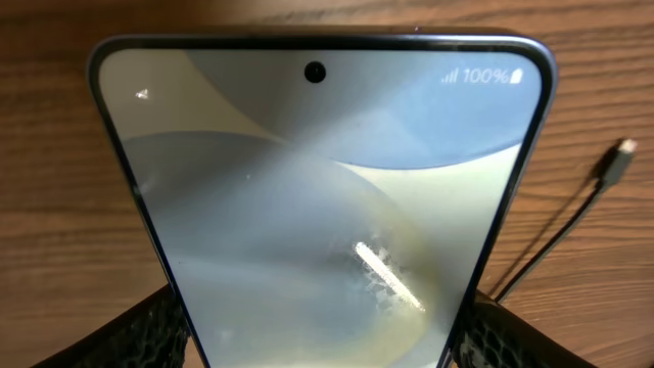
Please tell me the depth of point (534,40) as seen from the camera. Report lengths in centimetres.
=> 15.2 centimetres
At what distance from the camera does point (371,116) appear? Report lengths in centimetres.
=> 5.4 centimetres
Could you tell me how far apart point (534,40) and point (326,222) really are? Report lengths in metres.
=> 0.148 metres
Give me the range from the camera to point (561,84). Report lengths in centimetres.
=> 16.6 centimetres
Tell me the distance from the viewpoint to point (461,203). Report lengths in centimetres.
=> 6.3 centimetres
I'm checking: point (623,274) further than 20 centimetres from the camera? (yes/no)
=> yes
